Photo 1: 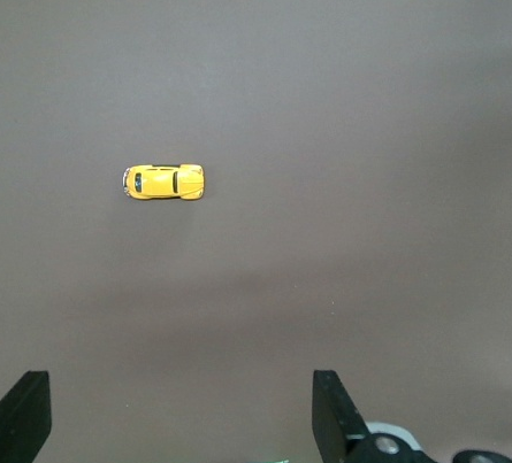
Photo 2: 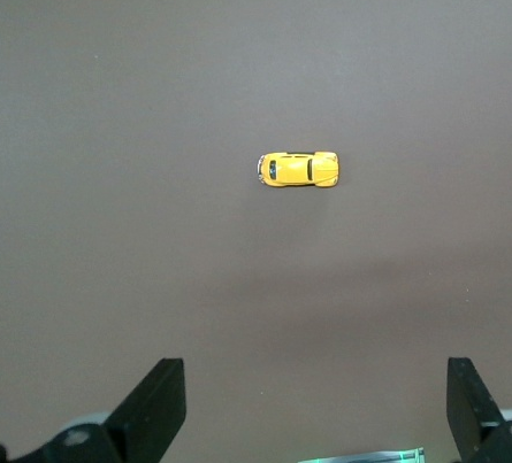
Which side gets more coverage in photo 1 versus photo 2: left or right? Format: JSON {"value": "right"}
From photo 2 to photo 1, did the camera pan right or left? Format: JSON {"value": "right"}
